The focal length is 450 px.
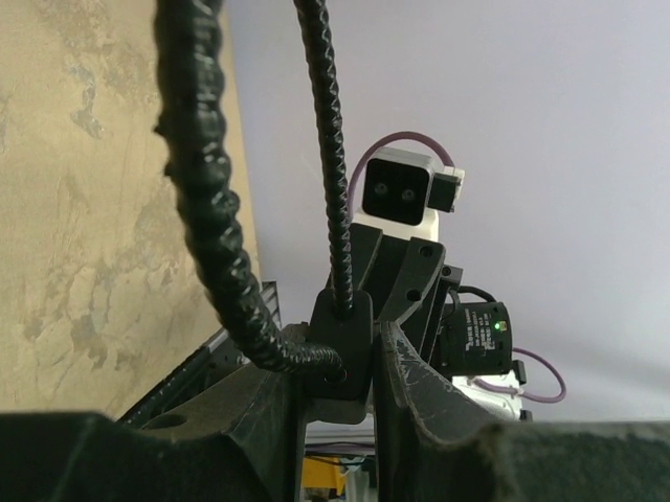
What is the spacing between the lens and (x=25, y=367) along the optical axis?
30.7cm

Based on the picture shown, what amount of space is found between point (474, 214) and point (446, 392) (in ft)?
2.183

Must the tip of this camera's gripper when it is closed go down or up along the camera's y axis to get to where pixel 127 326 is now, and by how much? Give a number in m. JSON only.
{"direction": "down", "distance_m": 0.041}

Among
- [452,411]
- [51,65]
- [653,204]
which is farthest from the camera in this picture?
[653,204]

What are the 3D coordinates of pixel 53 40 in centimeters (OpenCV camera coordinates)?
(-20.9, -15.7, 35.1)

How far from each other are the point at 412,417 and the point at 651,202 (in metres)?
0.762

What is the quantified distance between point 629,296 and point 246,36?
2.430ft

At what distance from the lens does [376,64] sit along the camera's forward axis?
692 mm

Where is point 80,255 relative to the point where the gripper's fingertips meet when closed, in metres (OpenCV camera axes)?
(-0.200, -0.023, 0.214)

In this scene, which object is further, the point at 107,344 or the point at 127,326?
the point at 127,326

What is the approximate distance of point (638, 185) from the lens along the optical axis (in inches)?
25.83

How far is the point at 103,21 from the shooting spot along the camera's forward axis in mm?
406

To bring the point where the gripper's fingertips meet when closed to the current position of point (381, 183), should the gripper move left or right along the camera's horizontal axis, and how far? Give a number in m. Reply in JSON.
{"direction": "right", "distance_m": 0.027}

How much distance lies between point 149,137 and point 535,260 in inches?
23.01

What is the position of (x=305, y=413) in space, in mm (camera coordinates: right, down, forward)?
(-8, 45, 125)

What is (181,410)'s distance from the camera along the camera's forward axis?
80 mm

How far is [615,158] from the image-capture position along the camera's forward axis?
2.146ft

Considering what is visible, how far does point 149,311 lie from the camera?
446 millimetres

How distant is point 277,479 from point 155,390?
15.84 inches

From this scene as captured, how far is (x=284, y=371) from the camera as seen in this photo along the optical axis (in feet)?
0.295

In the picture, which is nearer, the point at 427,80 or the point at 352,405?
the point at 352,405

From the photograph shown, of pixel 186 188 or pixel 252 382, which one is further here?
pixel 252 382

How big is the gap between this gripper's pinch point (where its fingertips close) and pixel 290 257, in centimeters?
64.2

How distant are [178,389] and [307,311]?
1.145ft

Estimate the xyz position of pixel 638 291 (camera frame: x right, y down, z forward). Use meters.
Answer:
(0.493, 0.066, 0.691)

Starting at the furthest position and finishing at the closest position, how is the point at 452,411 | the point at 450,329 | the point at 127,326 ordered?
1. the point at 127,326
2. the point at 450,329
3. the point at 452,411

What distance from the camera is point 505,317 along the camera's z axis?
12.54 inches
